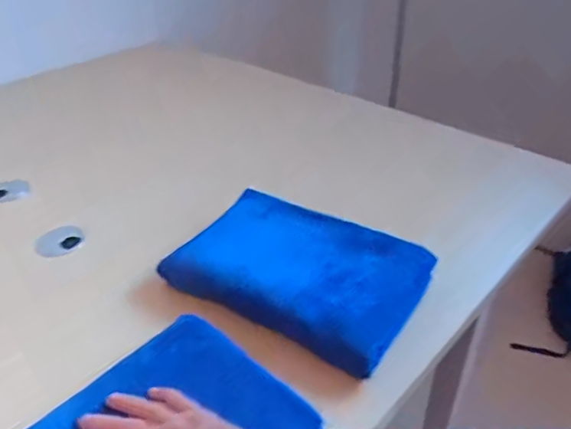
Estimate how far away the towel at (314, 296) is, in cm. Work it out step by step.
Edge pixels: (209, 224), (406, 322)
True size ≈ 27.0 cm
Apparent size = sqrt((406 - 209)^2 + (322 - 224)^2) = 220 px
Focal length ≈ 500 px
Distance from the camera = focal length * true size / apparent size = 500 * 27.0 / 220 = 61.4 cm
